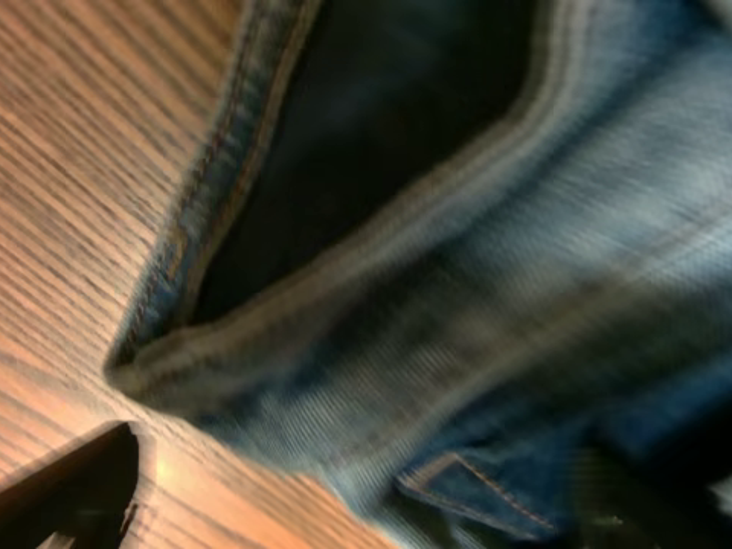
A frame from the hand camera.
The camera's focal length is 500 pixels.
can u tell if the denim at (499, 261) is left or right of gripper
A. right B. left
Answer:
A
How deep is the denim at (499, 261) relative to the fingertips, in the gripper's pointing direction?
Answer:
0.9 cm
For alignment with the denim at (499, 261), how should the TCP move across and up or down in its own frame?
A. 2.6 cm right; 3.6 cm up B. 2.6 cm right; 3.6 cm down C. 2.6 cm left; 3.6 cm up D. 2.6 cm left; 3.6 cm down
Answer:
A
